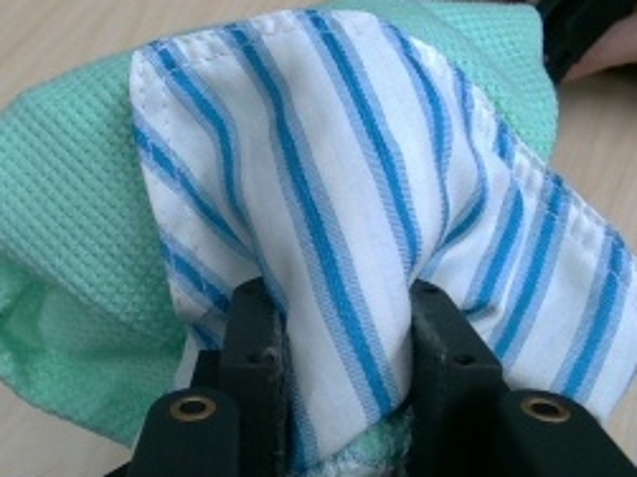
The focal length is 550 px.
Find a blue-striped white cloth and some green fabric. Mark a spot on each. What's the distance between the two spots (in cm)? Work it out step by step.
Blue-striped white cloth: pixel (343, 178), depth ~ 8.5 cm
Green fabric: pixel (31, 206), depth ~ 10.1 cm
Offset in the image plane ~ 5.6 cm
Depth offset = 10.1 - 8.5 = 1.6 cm
Straight-line distance = sqrt(offset in the image plane**2 + depth offset**2) = sqrt(5.6**2 + 1.6**2) = 5.8 cm
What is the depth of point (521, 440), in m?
0.06
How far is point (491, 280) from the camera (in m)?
0.10
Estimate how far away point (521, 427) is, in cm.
6.5
